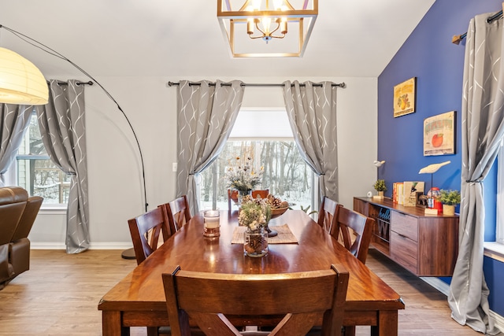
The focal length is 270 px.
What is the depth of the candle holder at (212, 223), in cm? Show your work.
Edge pixels: (211, 210), (211, 237)
True size ≈ 16.2 cm
Size in pixels = 237 − 210 = 27 px
Depth = focal length × true size / size in pixels = 270 × 16.2 / 27 = 162.0 cm
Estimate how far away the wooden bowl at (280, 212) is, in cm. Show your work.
Edge pixels: (270, 211), (288, 208)
True size ≈ 10.2 cm
Size in pixels = √((288 − 270)² + (211 − 208)²) = 18 px
Depth = focal length × true size / size in pixels = 270 × 10.2 / 18 = 153.0 cm
